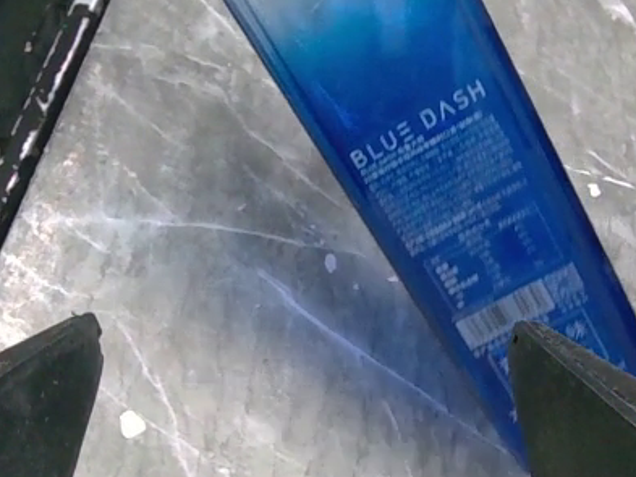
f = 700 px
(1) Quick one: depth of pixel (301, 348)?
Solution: 11.6 inches
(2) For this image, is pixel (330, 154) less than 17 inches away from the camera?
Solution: yes
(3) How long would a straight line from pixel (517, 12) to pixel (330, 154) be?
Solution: 9.1 inches
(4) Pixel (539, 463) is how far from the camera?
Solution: 5.0 inches
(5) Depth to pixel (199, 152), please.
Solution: 12.6 inches
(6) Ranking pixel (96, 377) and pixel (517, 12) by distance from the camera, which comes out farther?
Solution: pixel (517, 12)
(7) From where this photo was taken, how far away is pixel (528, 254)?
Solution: 8.4 inches
